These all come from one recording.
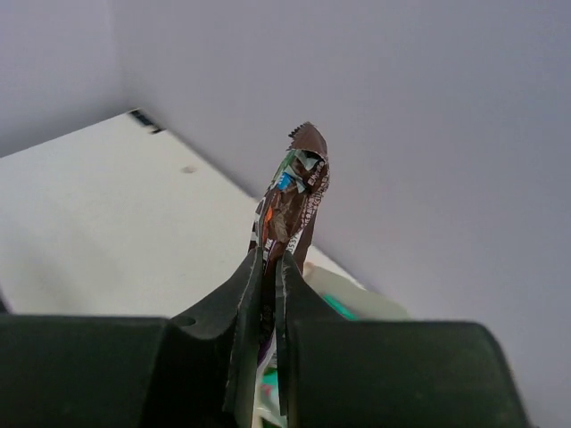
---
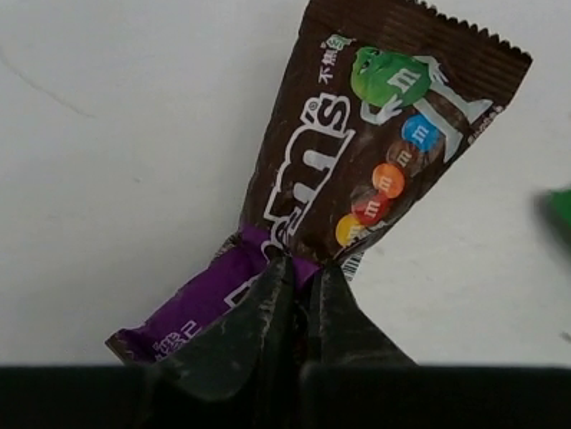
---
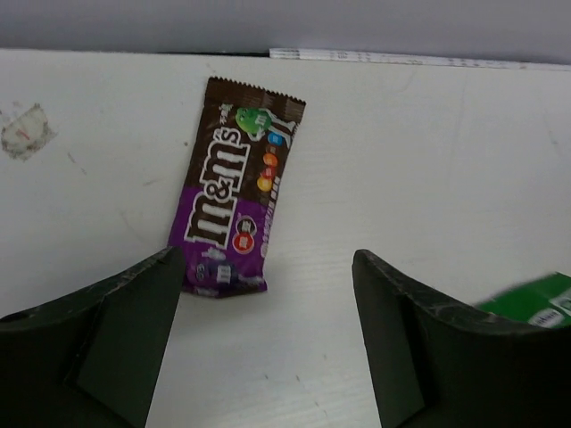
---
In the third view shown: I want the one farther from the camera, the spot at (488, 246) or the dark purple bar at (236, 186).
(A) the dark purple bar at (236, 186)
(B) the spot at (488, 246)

B

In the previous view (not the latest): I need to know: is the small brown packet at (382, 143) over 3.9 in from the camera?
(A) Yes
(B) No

A

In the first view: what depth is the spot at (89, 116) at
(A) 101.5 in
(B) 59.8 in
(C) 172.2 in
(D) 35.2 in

D

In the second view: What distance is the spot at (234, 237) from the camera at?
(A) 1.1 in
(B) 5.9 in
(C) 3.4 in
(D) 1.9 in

B

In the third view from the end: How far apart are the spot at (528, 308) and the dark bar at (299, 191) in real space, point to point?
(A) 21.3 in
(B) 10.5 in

A

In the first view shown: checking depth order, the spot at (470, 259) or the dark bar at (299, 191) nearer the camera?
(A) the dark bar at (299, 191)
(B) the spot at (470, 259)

A

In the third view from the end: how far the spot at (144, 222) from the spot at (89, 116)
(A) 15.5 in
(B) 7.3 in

A

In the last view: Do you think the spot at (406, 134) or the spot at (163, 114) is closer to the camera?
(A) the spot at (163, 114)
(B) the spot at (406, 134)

A

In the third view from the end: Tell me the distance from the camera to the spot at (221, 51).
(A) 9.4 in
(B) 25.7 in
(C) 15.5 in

B

